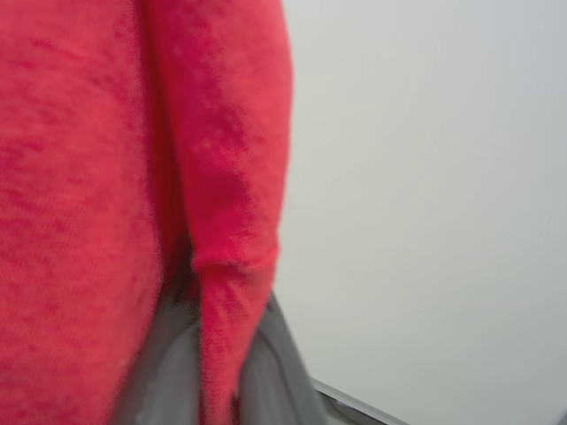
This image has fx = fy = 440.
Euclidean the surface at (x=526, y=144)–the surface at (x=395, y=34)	198 mm
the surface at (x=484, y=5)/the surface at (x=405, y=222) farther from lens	the surface at (x=405, y=222)
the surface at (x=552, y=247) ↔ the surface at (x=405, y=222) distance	168 mm
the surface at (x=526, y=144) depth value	533 mm
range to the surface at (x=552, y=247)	558 mm
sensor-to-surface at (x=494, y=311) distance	604 mm
